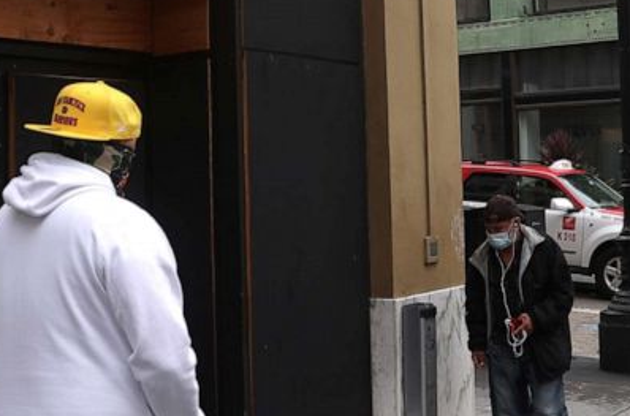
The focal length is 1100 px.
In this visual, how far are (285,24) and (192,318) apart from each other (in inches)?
63.5

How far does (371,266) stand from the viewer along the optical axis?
6.30 m

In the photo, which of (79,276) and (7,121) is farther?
(7,121)

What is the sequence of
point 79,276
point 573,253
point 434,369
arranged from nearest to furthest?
point 79,276 < point 434,369 < point 573,253

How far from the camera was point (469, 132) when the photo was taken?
93.2ft

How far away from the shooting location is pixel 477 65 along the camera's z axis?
1111 inches

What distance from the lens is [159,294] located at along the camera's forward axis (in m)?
2.69

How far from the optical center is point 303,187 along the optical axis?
584cm

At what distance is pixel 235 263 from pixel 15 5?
168cm

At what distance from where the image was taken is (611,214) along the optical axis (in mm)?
15137

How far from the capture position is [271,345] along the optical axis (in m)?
5.62

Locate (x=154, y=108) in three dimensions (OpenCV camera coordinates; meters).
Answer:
(-0.87, -0.54, 5.93)

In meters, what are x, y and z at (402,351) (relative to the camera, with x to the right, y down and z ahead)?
(0.48, 0.79, 6.23)

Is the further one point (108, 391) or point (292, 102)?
point (292, 102)

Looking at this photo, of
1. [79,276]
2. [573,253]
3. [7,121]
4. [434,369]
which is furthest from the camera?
[573,253]

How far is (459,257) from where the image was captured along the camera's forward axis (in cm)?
688

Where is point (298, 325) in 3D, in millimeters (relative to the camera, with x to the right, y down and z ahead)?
(-91, 602, 5797)

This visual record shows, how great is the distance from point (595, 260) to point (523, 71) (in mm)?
13160

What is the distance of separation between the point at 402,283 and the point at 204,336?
4.04ft

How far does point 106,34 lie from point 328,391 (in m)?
2.25

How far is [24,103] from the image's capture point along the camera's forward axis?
5.37 meters

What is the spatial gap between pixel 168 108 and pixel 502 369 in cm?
237

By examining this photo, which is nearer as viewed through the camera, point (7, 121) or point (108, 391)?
point (108, 391)
